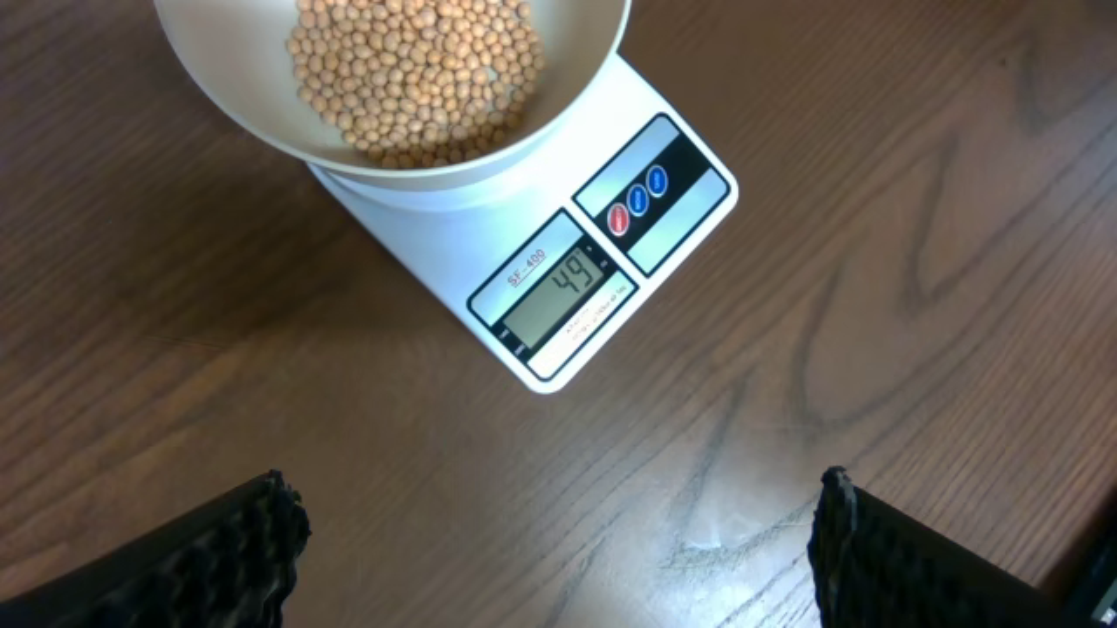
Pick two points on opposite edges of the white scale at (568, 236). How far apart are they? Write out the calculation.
Real size: about 14.9 cm
Edge pixels: (427, 285), (637, 76)
Size in the image = sqrt((637 - 427)^2 + (285 - 76)^2) = 296 px
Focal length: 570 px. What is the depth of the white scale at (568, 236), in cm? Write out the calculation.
Depth = focal length * real size / size in the image = 570 * 14.9 / 296 = 28.7 cm
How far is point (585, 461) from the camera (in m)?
0.28
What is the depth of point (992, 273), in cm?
32.1
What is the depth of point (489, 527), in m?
0.27
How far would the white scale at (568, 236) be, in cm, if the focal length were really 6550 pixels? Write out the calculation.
Depth = focal length * real size / size in the image = 6550 * 14.9 / 296 = 329.7 cm
